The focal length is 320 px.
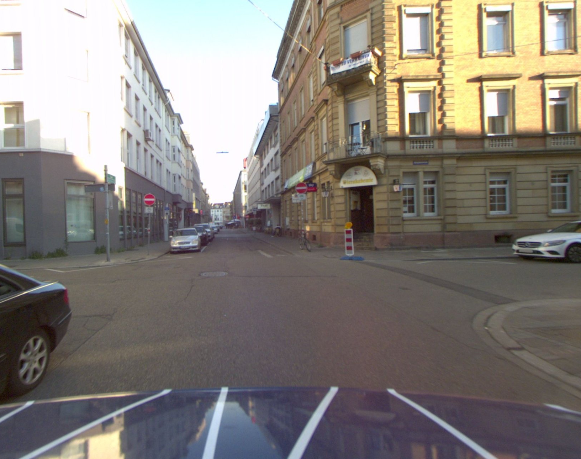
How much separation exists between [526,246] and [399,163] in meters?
5.72

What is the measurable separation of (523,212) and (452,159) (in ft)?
14.2

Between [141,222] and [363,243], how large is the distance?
15.2 metres

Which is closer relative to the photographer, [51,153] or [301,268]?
[301,268]

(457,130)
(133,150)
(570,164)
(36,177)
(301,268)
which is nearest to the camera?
(301,268)

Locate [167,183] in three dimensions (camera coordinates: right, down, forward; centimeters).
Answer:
(-1279, -476, 3137)

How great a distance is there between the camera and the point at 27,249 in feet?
42.7

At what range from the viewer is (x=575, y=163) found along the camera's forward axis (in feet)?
59.9

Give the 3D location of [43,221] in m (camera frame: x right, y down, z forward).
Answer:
(-11.55, -0.38, 13.12)

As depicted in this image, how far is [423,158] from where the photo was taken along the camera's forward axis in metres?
16.5

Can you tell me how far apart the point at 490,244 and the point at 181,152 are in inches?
1516

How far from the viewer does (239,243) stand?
90.4ft

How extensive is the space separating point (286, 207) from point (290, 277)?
76.0 ft

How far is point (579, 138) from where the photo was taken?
717 inches

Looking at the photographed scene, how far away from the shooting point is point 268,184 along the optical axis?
44.3 metres

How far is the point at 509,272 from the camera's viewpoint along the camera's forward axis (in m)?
11.3

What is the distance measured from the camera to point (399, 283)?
927 cm

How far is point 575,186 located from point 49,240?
984 inches

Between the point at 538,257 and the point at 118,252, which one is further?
the point at 118,252

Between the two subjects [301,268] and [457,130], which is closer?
[301,268]

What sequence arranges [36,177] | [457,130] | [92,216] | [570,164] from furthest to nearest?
1. [570,164]
2. [457,130]
3. [92,216]
4. [36,177]

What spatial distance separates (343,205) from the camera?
57.6 ft

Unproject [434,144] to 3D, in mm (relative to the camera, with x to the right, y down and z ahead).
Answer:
(6385, -3924, 16703)
